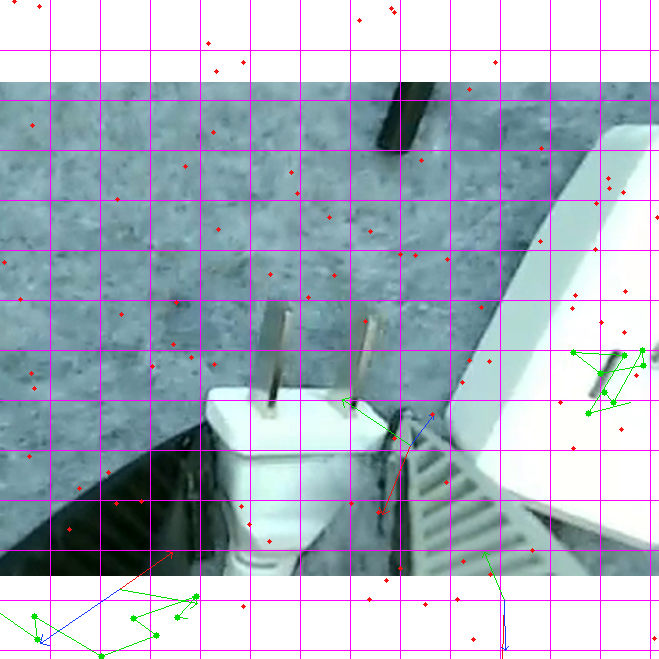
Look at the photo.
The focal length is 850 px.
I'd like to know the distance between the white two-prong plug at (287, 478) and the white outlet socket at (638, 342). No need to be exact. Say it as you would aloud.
forty-eight millimetres
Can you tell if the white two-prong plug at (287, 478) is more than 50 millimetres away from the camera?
yes
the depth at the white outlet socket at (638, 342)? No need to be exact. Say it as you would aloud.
one hundred nine millimetres
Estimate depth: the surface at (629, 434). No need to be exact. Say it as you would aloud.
one hundred twelve millimetres
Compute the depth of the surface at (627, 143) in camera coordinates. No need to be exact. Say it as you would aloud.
one hundred eleven millimetres
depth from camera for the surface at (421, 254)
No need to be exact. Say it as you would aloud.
one hundred twenty-two millimetres
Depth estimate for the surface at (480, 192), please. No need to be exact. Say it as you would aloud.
one hundred twenty millimetres
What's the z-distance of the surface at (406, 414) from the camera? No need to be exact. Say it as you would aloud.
one hundred twenty-six millimetres
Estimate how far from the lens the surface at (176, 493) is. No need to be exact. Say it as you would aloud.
one hundred twelve millimetres
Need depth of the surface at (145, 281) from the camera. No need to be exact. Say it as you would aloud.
one hundred twenty millimetres
